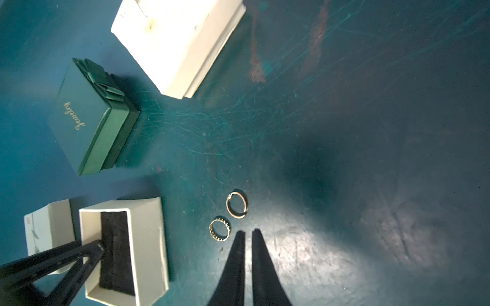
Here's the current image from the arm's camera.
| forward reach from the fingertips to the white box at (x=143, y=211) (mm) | 57 |
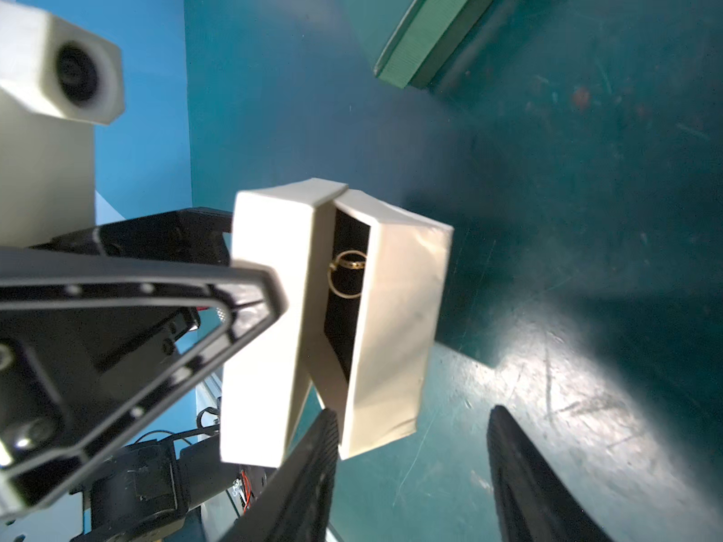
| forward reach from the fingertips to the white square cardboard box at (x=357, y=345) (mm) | 18 |
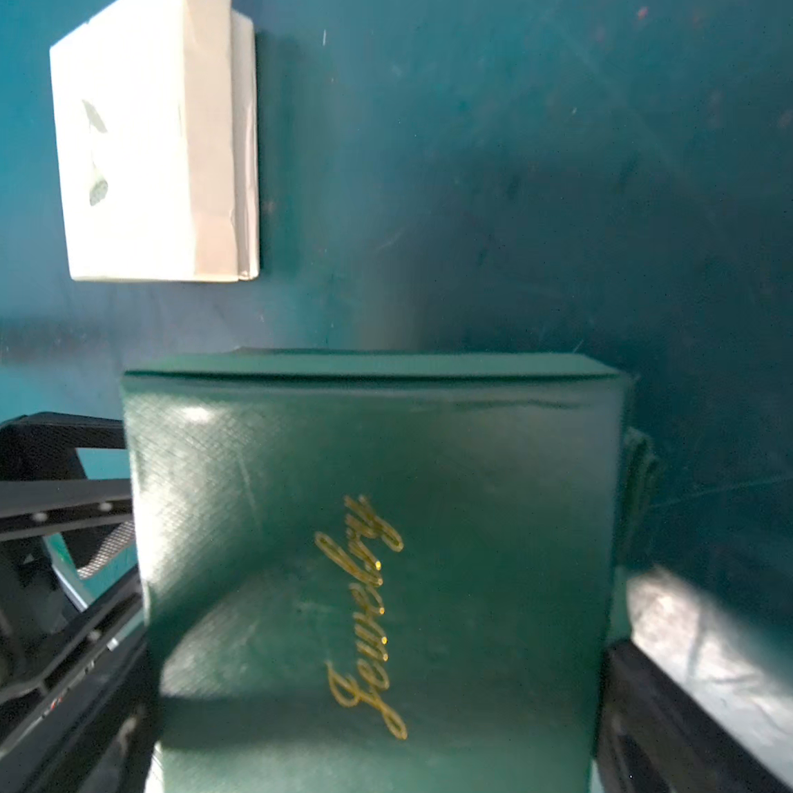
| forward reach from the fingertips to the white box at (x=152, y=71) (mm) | 118 |
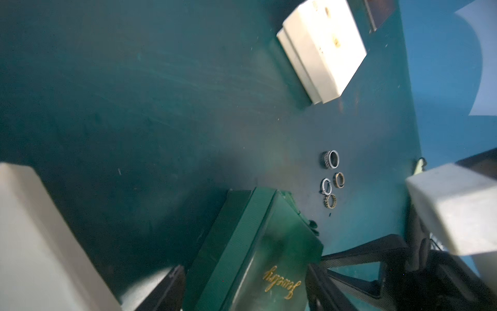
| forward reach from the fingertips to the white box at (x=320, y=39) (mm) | 133 |
